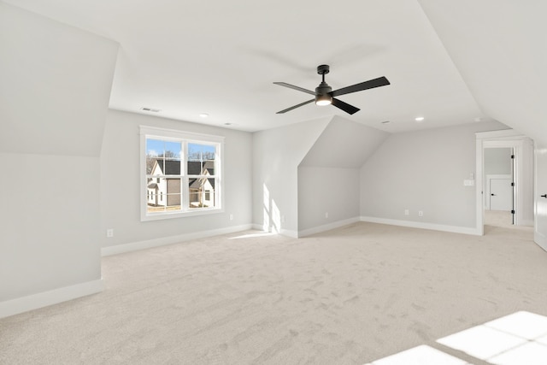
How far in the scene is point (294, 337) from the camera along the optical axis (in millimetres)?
1961

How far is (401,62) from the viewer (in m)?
2.64

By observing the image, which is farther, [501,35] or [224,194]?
[224,194]

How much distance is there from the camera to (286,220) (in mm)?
5555

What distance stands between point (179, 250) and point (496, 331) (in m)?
4.14

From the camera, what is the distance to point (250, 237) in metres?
5.36

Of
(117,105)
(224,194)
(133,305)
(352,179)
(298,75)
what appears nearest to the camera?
(133,305)

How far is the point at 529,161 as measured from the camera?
632 centimetres

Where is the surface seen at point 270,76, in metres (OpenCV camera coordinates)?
(-0.04, -1.25, 2.95)

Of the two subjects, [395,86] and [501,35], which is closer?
[501,35]

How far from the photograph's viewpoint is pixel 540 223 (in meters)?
4.40

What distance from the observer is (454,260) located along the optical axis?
3.74 metres

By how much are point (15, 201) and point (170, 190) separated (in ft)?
8.78

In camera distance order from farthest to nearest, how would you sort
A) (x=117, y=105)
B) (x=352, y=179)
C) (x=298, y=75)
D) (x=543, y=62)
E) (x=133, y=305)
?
1. (x=352, y=179)
2. (x=117, y=105)
3. (x=298, y=75)
4. (x=133, y=305)
5. (x=543, y=62)

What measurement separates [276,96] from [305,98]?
0.45 m

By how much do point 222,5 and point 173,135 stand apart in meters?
3.57

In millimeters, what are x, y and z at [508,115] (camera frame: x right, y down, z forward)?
(3346, -951, 3572)

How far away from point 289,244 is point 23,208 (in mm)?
3692

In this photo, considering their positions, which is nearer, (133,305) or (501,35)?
(501,35)

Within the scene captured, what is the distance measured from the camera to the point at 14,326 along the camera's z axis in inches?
83.8

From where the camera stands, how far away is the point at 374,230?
235 inches

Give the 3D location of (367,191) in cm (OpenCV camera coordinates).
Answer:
(268, 27, 718)

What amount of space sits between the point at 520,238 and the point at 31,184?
25.8ft
